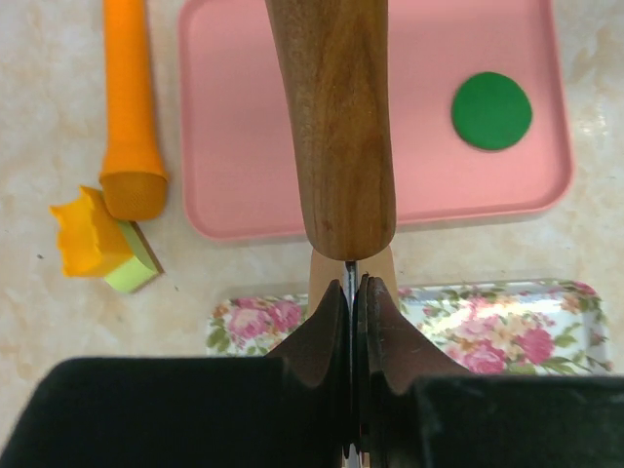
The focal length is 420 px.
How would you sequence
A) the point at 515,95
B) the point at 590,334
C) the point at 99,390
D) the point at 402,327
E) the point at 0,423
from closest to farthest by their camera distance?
the point at 99,390 < the point at 402,327 < the point at 590,334 < the point at 515,95 < the point at 0,423

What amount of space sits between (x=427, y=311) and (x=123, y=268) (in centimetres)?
23.9

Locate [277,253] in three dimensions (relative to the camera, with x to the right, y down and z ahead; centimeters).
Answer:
(-2.7, 1.5, 34.8)

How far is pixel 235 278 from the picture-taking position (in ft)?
1.16

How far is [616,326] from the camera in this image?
287 millimetres

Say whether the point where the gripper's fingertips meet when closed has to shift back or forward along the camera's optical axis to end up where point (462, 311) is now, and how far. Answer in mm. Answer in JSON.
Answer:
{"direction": "forward", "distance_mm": 162}

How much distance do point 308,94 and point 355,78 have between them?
0.038 feet

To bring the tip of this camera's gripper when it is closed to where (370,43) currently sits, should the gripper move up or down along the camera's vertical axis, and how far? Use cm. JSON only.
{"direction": "up", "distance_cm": 6.1}

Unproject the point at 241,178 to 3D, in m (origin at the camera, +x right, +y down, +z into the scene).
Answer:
(-0.058, -0.046, 0.361)

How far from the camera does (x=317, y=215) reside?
4.73 inches

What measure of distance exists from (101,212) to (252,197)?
113 mm

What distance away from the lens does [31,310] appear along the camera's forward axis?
392mm

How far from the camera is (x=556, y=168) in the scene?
0.30 m

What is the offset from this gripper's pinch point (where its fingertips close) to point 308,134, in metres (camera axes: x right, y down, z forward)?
(-0.017, -0.044, -0.042)

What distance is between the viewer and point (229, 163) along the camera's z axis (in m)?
0.36

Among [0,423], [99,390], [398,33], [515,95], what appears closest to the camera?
[99,390]

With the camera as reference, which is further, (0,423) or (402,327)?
(0,423)

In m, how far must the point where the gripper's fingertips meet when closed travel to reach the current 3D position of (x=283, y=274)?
0.20

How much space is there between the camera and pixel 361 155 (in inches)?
4.20

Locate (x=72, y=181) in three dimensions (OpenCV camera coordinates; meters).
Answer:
(-0.210, -0.046, 0.396)

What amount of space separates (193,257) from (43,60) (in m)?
0.24

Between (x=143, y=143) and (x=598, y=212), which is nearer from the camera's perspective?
(x=598, y=212)

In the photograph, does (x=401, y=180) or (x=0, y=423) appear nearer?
(x=401, y=180)

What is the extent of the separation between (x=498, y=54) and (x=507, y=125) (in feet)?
0.20

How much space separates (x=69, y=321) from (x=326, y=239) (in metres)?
0.34

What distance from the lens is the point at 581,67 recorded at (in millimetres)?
309

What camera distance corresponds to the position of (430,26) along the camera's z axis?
1.100 ft
